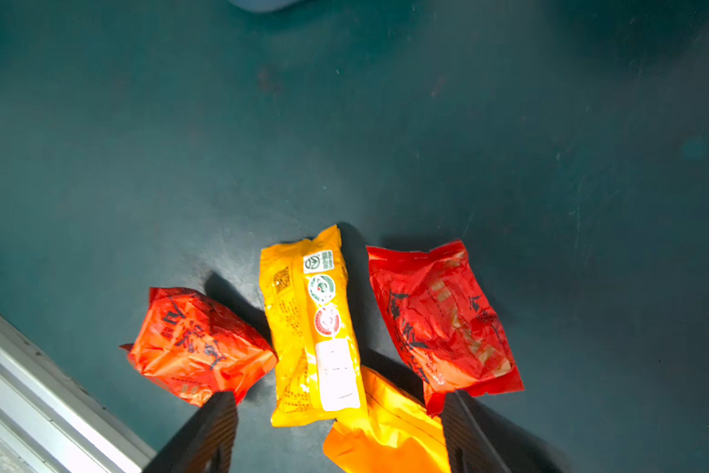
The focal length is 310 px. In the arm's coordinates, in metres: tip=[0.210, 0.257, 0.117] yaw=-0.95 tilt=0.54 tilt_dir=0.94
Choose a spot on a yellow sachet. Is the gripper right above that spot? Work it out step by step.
Yellow sachet: pixel (311, 326)
Spot straight below the gripper: (357, 349)
Error right in the image: about -0.025 m
Error up in the image: about 0.011 m
Image right, in the arm's axes = (cos(yaw), sin(yaw)) = (cos(-0.95), sin(-0.95)) = (0.582, -0.813)
Image up, in the arm's axes = (-sin(yaw), cos(yaw)) = (0.813, 0.582)
Move = error right * image right + error up * image up = -0.025 * (0.582, -0.813) + 0.011 * (0.813, 0.582) = (-0.006, 0.027) m
Target = tip + move = (0.210, 0.257) + (-0.006, 0.027) = (0.204, 0.284) m
Distance to move = sqrt((-0.006)^2 + 0.027^2) = 0.028 m
Lined up (within 0.02 m)? 0.028 >= 0.02, so no
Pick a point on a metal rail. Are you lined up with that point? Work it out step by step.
Metal rail: pixel (0, 350)
Spot straight below the gripper: (357, 349)
Error right in the image: about -0.288 m
Error up in the image: about -0.025 m
Image right, in the arm's axes = (cos(yaw), sin(yaw)) = (cos(-0.95), sin(-0.95)) = (0.582, -0.813)
Image up, in the arm's axes = (-sin(yaw), cos(yaw)) = (0.813, 0.582)
Move = error right * image right + error up * image up = -0.288 * (0.582, -0.813) + (-0.025) * (0.813, 0.582) = (-0.188, 0.220) m
Target = tip + move = (0.210, 0.257) + (-0.188, 0.220) = (0.022, 0.477) m
Distance to move = sqrt((-0.188)^2 + 0.220^2) = 0.289 m
Lined up (within 0.02 m)? 0.289 >= 0.02, so no
